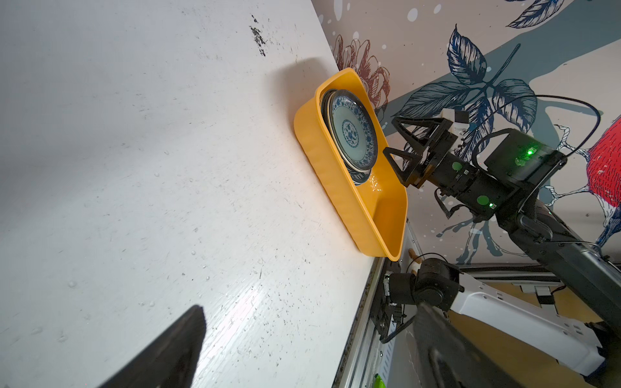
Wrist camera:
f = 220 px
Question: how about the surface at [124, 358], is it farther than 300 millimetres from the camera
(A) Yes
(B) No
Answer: (B) No

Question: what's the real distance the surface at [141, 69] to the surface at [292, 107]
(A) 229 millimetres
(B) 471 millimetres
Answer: (A) 229 millimetres

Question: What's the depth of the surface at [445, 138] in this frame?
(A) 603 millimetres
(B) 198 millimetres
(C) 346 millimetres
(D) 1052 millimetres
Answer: (C) 346 millimetres

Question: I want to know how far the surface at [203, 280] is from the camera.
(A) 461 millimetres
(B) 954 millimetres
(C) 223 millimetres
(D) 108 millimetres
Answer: (C) 223 millimetres

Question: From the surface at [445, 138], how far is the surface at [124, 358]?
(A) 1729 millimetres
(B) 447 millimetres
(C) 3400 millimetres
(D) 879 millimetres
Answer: (B) 447 millimetres

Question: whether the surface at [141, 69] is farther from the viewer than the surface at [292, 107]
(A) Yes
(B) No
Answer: (B) No

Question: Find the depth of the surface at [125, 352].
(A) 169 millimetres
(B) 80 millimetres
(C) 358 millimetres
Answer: (A) 169 millimetres

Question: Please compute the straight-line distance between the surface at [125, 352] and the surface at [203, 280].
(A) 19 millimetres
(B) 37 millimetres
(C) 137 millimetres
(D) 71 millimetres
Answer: (D) 71 millimetres

